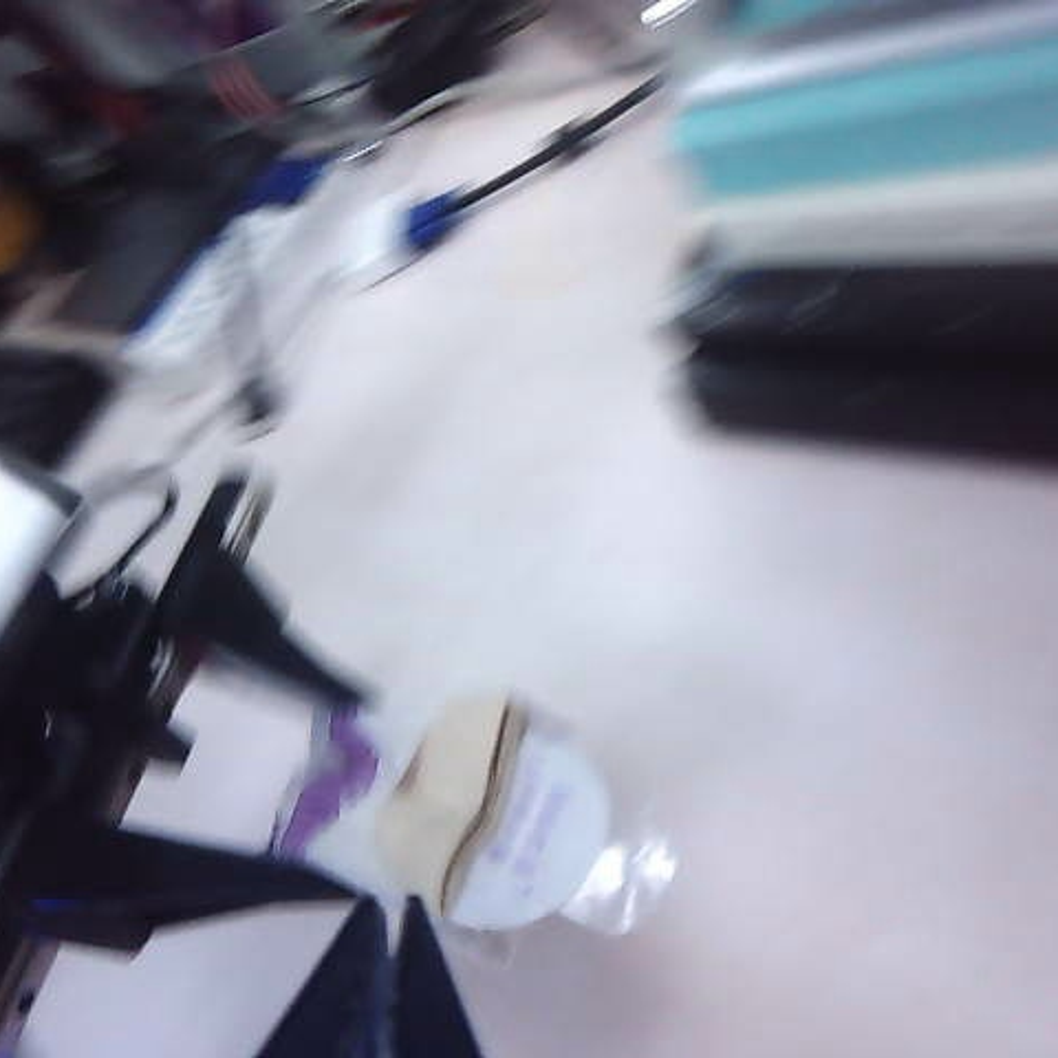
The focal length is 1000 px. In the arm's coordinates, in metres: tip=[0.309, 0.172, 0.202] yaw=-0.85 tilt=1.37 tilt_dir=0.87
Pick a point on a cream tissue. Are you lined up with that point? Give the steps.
Cream tissue: at (450, 805)
Spot straight below the gripper: below the image
Error right in the image ≈ -0.060 m
Error up in the image ≈ 0.068 m
Image right, in the arm's axes = (cos(yaw), sin(yaw)) = (cos(-0.85), sin(-0.85)) = (0.660, -0.751)
Image up, in the arm's axes = (-sin(yaw), cos(yaw)) = (0.751, 0.660)
Move = error right × image right + error up × image up = -0.060 × (0.660, -0.751) + 0.068 × (0.751, 0.660) = (0.011, 0.090) m
Goal = tip + move = (0.309, 0.172) + (0.011, 0.090) = (0.320, 0.262) m
Length of the move = √(0.011² + 0.090²) = 0.091 m
Lined up (within 0.02 m)? 0.091 ≥ 0.02, so no
